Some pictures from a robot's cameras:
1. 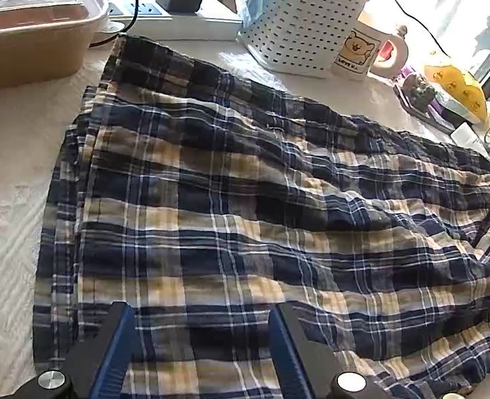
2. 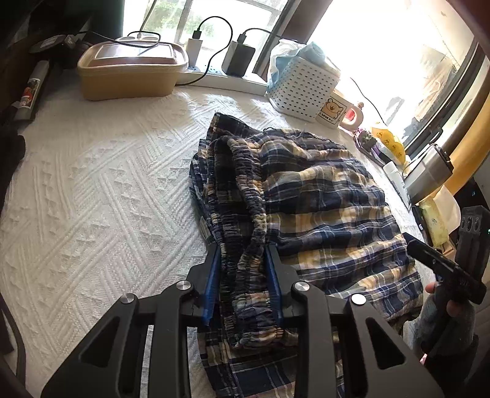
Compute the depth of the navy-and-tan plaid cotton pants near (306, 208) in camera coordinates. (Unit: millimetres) About 133 millimeters from the camera.
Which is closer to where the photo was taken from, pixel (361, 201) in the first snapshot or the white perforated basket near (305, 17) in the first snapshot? Should be pixel (361, 201) in the first snapshot.
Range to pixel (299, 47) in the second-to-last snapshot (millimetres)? Close to 356 millimeters.
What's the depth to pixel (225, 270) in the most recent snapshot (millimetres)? Maybe 108 millimeters.
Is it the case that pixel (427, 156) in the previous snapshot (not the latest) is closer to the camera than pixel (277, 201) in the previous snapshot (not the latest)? Nope
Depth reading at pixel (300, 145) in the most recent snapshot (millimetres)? Approximately 160 millimeters.
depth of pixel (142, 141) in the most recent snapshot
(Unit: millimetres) Somewhere near 168 millimeters.
